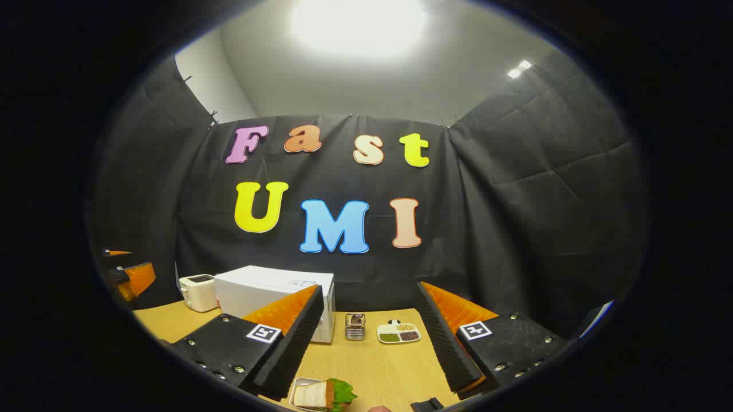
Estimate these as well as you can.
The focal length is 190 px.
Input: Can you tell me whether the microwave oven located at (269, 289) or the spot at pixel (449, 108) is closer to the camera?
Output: Out of the microwave oven located at (269, 289) and the spot at pixel (449, 108), closest to the camera is the microwave oven located at (269, 289).
